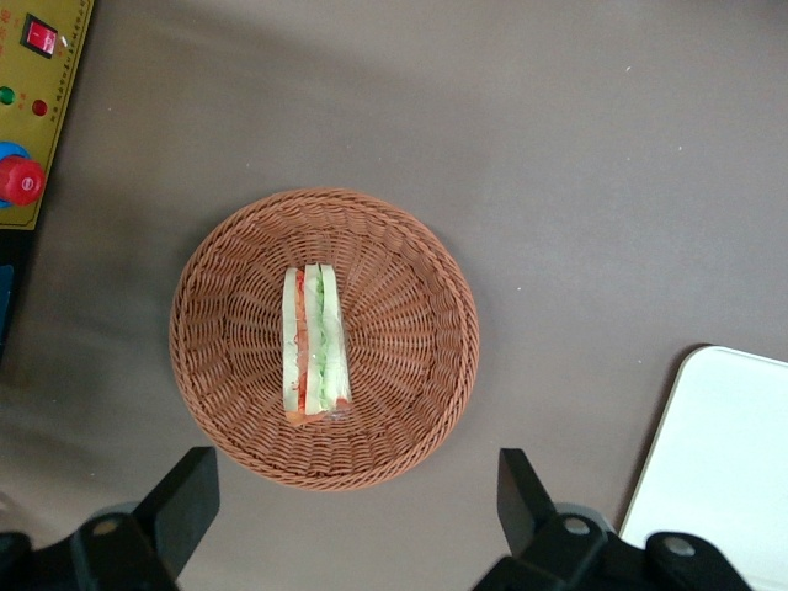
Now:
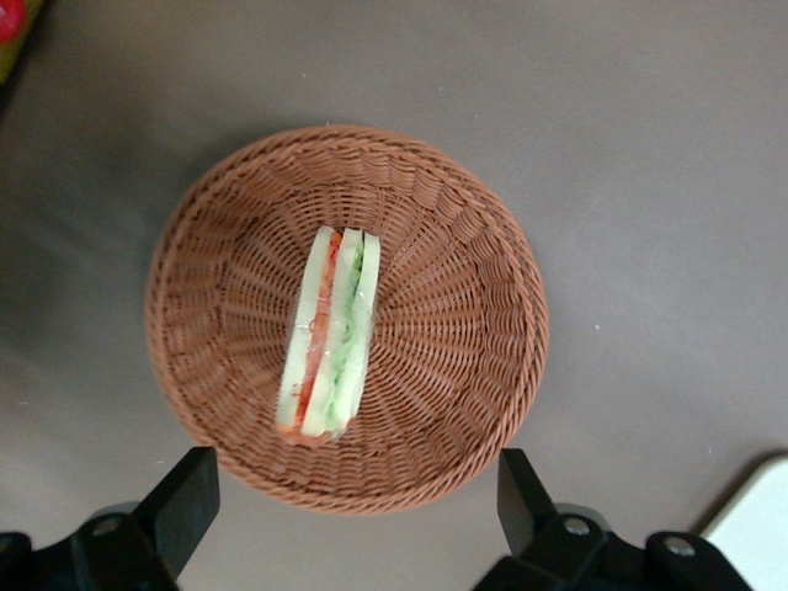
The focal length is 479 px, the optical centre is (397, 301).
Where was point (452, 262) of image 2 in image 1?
[392, 269]
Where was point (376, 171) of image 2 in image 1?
[316, 218]
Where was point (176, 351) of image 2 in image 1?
[203, 392]
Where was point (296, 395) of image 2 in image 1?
[295, 389]
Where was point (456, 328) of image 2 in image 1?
[409, 318]
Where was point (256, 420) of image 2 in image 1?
[278, 433]
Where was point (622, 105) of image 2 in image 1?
[482, 122]
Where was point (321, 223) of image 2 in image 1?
[287, 266]
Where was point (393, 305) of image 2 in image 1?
[357, 314]
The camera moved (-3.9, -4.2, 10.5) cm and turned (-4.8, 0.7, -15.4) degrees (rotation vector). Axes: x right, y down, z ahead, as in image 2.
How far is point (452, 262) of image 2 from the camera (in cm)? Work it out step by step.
Match in image 1: (392, 269)
Lens distortion: small
Without the rotation = (392, 269) rotated by (4.8, -0.7, 15.4) degrees = (400, 228)
Shift in x = 400 - 452 = -52 px
Pixels from centre = 400 - 397 = 3 px
Depth = (focal length × move right - pixels from centre × move ahead) / shift = (479 × (-3.9) - 3 × 10.5) / (-52) = (-1868.1 - 31.5) / (-52) = -1899.6 / (-52) = 36.5 cm
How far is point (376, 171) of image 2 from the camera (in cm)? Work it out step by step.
Match in image 1: (316, 218)
Lens distortion: small
Without the rotation = (316, 218) rotated by (4.8, -0.7, 15.4) degrees = (339, 156)
Shift in x = 339 - 376 = -37 px
Pixels from centre = 339 - 397 = -58 px
Depth = (focal length × move right - pixels from centre × move ahead) / shift = (479 × (-3.9) - (-58) × 10.5) / (-37) = (-1868.1 - (-609)) / (-37) = -1259.1 / (-37) = 34.0 cm
